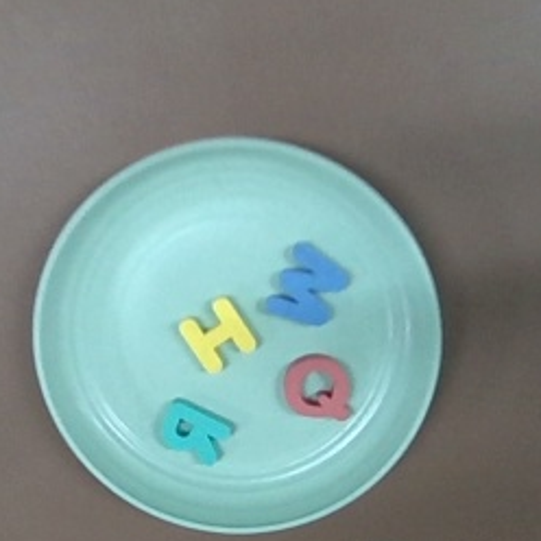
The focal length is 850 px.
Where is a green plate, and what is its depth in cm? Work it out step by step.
Pixel: (199, 223)
Edge pixels: (33, 334), (439, 334)
Apparent size = 439 − 33 = 406 px
True size ≈ 20.0 cm
Depth = focal length × true size / apparent size = 850 × 20.0 / 406 = 41.9 cm
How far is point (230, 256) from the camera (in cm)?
43.3
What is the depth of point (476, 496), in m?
0.448
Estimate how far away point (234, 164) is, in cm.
41.6
